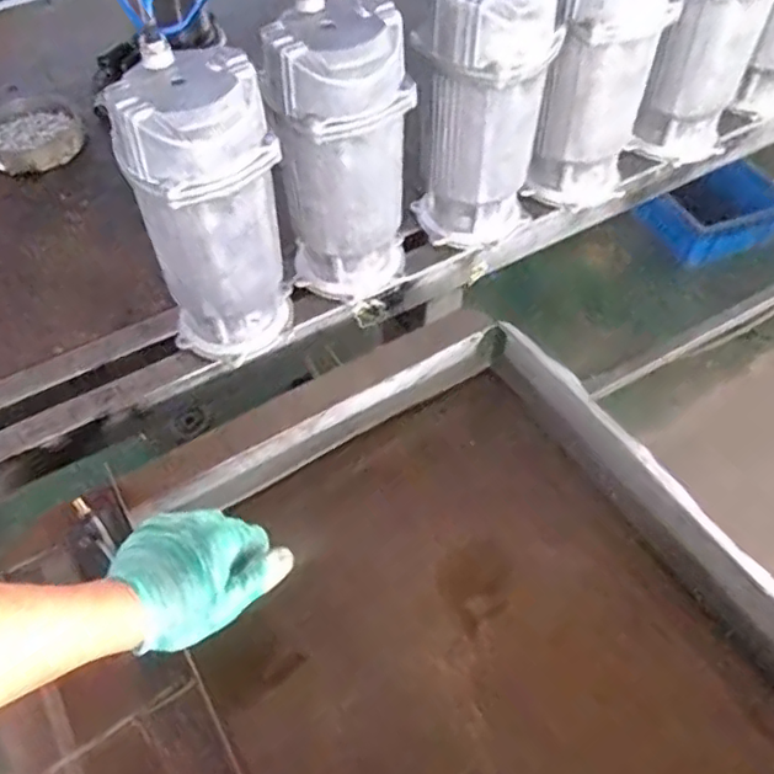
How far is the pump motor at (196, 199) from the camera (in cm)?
68.6
